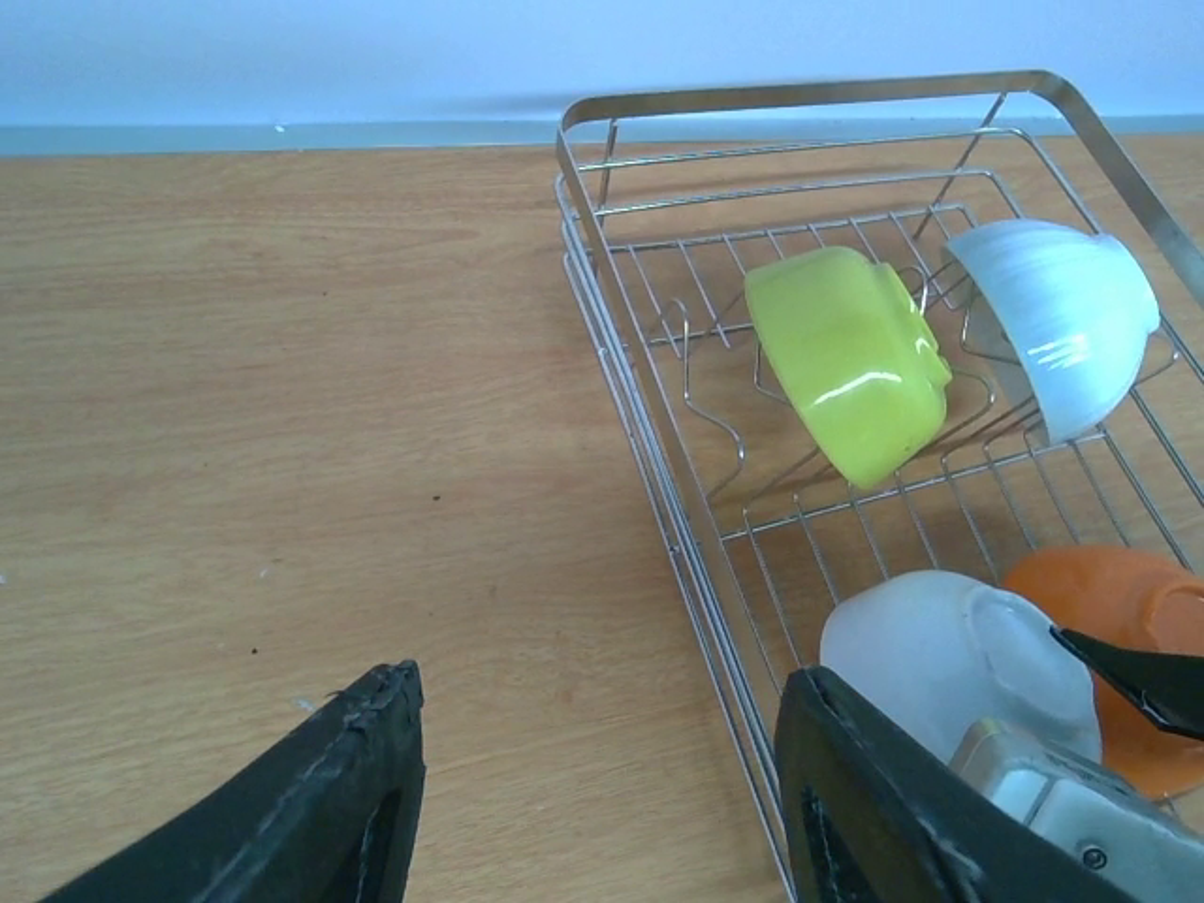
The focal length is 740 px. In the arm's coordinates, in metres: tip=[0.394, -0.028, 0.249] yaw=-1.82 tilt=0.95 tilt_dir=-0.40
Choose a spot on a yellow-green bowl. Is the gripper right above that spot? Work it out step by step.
Yellow-green bowl: at (858, 365)
Where the gripper would land: (482, 788)
Error right in the image: about 0.128 m
Error up in the image: about 0.150 m
Image right, in the arm's axes = (cos(yaw), sin(yaw)) = (cos(-1.82), sin(-1.82)) = (-0.247, -0.969)
Image up, in the arm's axes = (-sin(yaw), cos(yaw)) = (0.969, -0.247)
Move = error right * image right + error up * image up = 0.128 * (-0.247, -0.969) + 0.150 * (0.969, -0.247) = (0.114, -0.161) m
New position = tip + move = (0.394, -0.028) + (0.114, -0.161) = (0.508, -0.189) m
Length of the move = sqrt(0.114^2 + (-0.161)^2) = 0.197 m
Lined up (within 0.02 m)? 0.197 >= 0.02, so no
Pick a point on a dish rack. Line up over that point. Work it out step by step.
Dish rack: at (772, 540)
Where the gripper would land: (482, 788)
Error right in the image: about 0.137 m
Error up in the image: about 0.118 m
Image right, in the arm's axes = (cos(yaw), sin(yaw)) = (cos(-1.82), sin(-1.82)) = (-0.247, -0.969)
Image up, in the arm's axes = (-sin(yaw), cos(yaw)) = (0.969, -0.247)
Move = error right * image right + error up * image up = 0.137 * (-0.247, -0.969) + 0.118 * (0.969, -0.247) = (0.081, -0.162) m
New position = tip + move = (0.394, -0.028) + (0.081, -0.162) = (0.475, -0.190) m
Length of the move = sqrt(0.081^2 + (-0.162)^2) = 0.181 m
Already lined up (within 0.02 m)? 0.181 >= 0.02, so no
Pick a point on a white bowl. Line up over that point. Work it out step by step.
White bowl: at (1067, 292)
Where the gripper would land: (482, 788)
Error right in the image: about 0.235 m
Error up in the image: about 0.200 m
Image right, in the arm's axes = (cos(yaw), sin(yaw)) = (cos(-1.82), sin(-1.82)) = (-0.247, -0.969)
Image up, in the arm's axes = (-sin(yaw), cos(yaw)) = (0.969, -0.247)
Move = error right * image right + error up * image up = 0.235 * (-0.247, -0.969) + 0.200 * (0.969, -0.247) = (0.136, -0.277) m
New position = tip + move = (0.394, -0.028) + (0.136, -0.277) = (0.530, -0.305) m
Length of the move = sqrt(0.136^2 + (-0.277)^2) = 0.309 m
Already lined up (within 0.02 m)? 0.309 >= 0.02, so no
